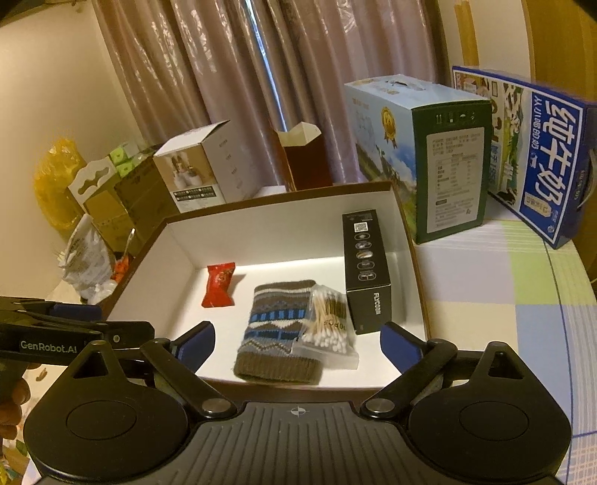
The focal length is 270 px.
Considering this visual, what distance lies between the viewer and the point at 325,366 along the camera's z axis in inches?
11.18

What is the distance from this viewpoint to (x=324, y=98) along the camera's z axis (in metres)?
1.147

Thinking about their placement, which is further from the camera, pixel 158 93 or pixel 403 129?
pixel 158 93

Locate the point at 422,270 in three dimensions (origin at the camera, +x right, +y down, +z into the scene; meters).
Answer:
(0.167, 0.017, 0.350)

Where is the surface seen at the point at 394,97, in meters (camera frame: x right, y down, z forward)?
(0.126, -0.210, 0.306)

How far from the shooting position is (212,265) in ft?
1.382

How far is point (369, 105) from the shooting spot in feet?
1.225

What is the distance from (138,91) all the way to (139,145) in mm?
575

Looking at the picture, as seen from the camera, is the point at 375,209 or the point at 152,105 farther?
the point at 152,105

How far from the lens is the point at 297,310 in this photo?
32.7cm

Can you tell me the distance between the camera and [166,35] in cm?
100.6

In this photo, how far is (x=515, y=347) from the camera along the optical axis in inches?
9.06

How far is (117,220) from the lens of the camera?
39.49 inches

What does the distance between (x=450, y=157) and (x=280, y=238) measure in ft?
0.845

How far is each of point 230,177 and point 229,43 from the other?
101.7 cm

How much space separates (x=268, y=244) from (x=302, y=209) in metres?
0.080

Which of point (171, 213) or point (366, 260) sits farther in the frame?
point (171, 213)

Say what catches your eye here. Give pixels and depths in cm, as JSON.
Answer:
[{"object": "bench", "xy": [504, 284], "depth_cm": 29.1}]
